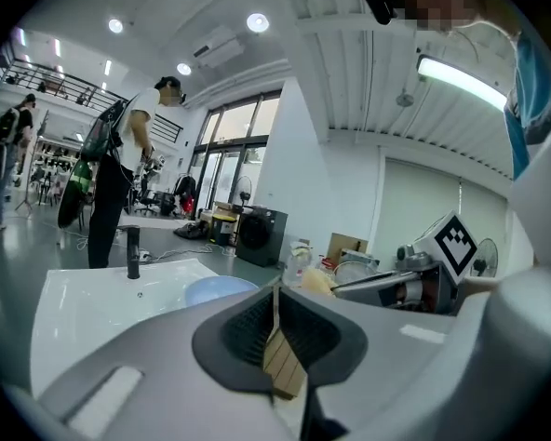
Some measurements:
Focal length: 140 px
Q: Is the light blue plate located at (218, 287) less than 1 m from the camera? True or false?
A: true
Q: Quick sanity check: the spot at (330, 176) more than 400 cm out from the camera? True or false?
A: false
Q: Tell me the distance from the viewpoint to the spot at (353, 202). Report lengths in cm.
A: approx. 216.2 cm
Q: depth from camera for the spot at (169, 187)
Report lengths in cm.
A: approx. 423.7 cm
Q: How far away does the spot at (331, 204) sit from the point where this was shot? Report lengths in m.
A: approx. 2.307 m
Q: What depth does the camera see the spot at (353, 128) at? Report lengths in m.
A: approx. 2.027 m
